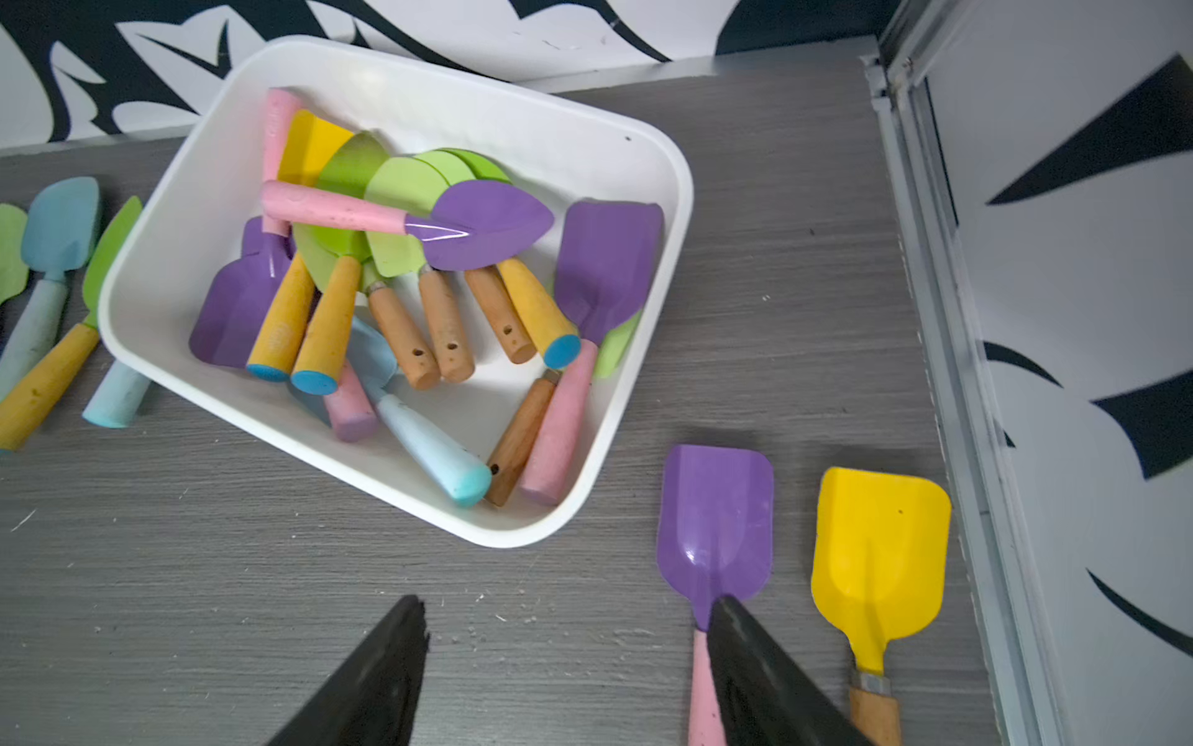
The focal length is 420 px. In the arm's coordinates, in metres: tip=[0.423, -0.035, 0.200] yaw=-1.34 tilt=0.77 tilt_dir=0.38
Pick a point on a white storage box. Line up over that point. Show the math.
White storage box: pixel (193, 193)
Spot straight below the gripper: (616, 547)
Gap right in the picture ≈ -0.302 m
Gap up in the picture ≈ 0.226 m
Picture right, in the arm's axes = (cos(yaw), sin(yaw)) = (cos(-1.34), sin(-1.34)) = (0.229, -0.973)
Picture up, in the arm's axes = (-sin(yaw), cos(yaw)) = (0.973, 0.229)
Move = gap right × picture right + gap up × picture up = -0.302 × (0.229, -0.973) + 0.226 × (0.973, 0.229) = (0.151, 0.346) m
New position = tip + move = (0.423, -0.035) + (0.151, 0.346) = (0.574, 0.311) m
Length of the move = √(0.151² + 0.346²) = 0.378 m
Already lined up (within 0.02 m)? 0.378 ≥ 0.02, so no
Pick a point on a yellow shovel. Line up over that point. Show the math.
Yellow shovel: pixel (881, 543)
Spot straight below the gripper: (616, 547)
Gap right in the picture ≈ 0.148 m
Gap up in the picture ≈ 0.006 m
Picture right, in the arm's axes = (cos(yaw), sin(yaw)) = (cos(-1.34), sin(-1.34)) = (0.229, -0.973)
Picture up, in the arm's axes = (-sin(yaw), cos(yaw)) = (0.973, 0.229)
Move = gap right × picture right + gap up × picture up = 0.148 × (0.229, -0.973) + 0.006 × (0.973, 0.229) = (0.040, -0.143) m
New position = tip + move = (0.423, -0.035) + (0.040, -0.143) = (0.463, -0.178) m
Length of the move = √(0.040² + (-0.143)²) = 0.148 m
Already lined up (within 0.02 m)? 0.148 ≥ 0.02, so no
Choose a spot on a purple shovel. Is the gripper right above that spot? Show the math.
Purple shovel: pixel (716, 516)
Spot straight below the gripper: (616, 547)
Gap right in the picture ≈ 0.059 m
Gap up in the picture ≈ 0.018 m
Picture right, in the arm's axes = (cos(yaw), sin(yaw)) = (cos(-1.34), sin(-1.34)) = (0.229, -0.973)
Picture up, in the arm's axes = (-sin(yaw), cos(yaw)) = (0.973, 0.229)
Move = gap right × picture right + gap up × picture up = 0.059 × (0.229, -0.973) + 0.018 × (0.973, 0.229) = (0.031, -0.053) m
New position = tip + move = (0.423, -0.035) + (0.031, -0.053) = (0.454, -0.088) m
Length of the move = √(0.031² + (-0.053)²) = 0.061 m
Lined up (within 0.02 m)? 0.061 ≥ 0.02, so no
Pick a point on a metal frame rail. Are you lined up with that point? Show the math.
Metal frame rail: pixel (917, 258)
Spot straight below the gripper: (616, 547)
Gap right in the picture ≈ 0.217 m
Gap up in the picture ≈ 0.184 m
Picture right, in the arm's axes = (cos(yaw), sin(yaw)) = (cos(-1.34), sin(-1.34)) = (0.229, -0.973)
Picture up, in the arm's axes = (-sin(yaw), cos(yaw)) = (0.973, 0.229)
Move = gap right × picture right + gap up × picture up = 0.217 × (0.229, -0.973) + 0.184 × (0.973, 0.229) = (0.229, -0.169) m
New position = tip + move = (0.423, -0.035) + (0.229, -0.169) = (0.652, -0.204) m
Length of the move = √(0.229² + (-0.169)²) = 0.285 m
Lined up (within 0.02 m)? 0.285 ≥ 0.02, so no
